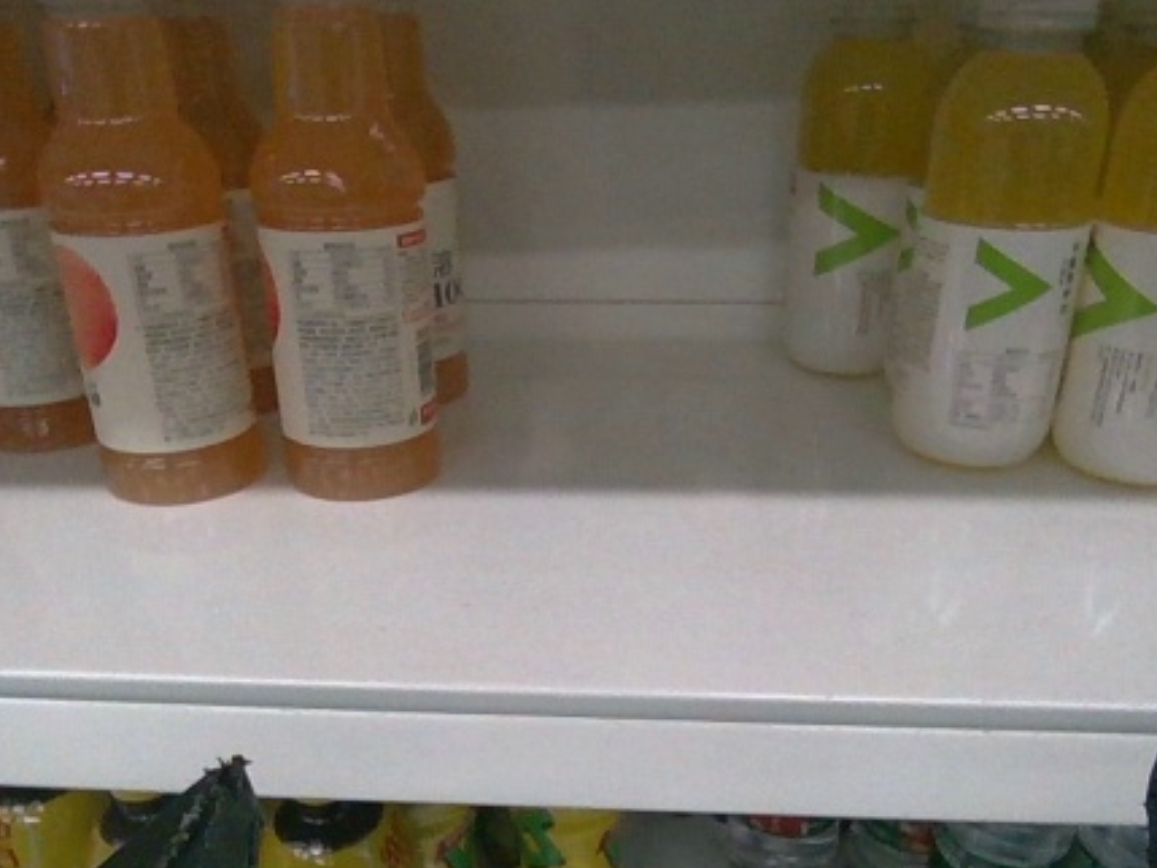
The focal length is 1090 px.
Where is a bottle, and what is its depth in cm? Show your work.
Position in the image: (128, 176)
Edges: (55, 232), (219, 200)
Apparent span = √((219 − 55)² + (232 − 200)²) = 167 px
Actual span ≈ 5.8 cm
Depth = focal length × actual span / apparent span = 1090 × 5.8 / 167 = 37.9 cm
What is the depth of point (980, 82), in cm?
39.9
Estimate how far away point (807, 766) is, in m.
0.319
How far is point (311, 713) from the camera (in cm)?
32.1
